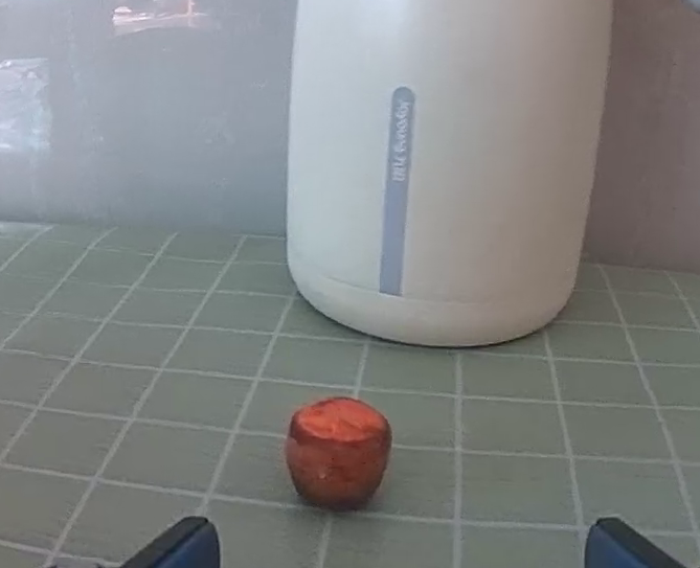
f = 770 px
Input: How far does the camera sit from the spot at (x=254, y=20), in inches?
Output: 15.3 in
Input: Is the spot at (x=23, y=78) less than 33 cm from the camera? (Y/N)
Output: N
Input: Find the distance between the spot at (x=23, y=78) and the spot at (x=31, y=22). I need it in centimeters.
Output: 3.4 cm
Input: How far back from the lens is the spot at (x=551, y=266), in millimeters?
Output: 295 mm
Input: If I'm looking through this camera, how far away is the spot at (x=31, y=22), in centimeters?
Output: 40.4 cm
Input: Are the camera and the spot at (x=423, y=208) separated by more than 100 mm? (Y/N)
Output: Y
